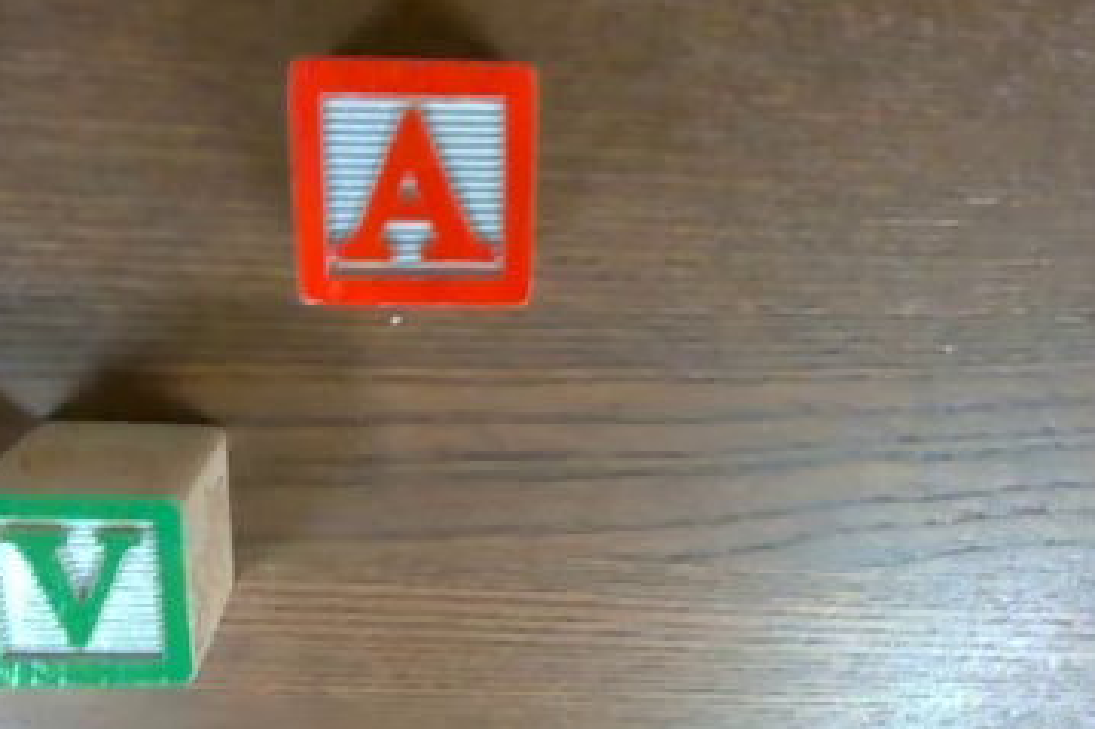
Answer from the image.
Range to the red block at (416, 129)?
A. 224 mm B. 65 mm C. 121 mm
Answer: C
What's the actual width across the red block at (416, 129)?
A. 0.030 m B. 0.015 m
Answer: A
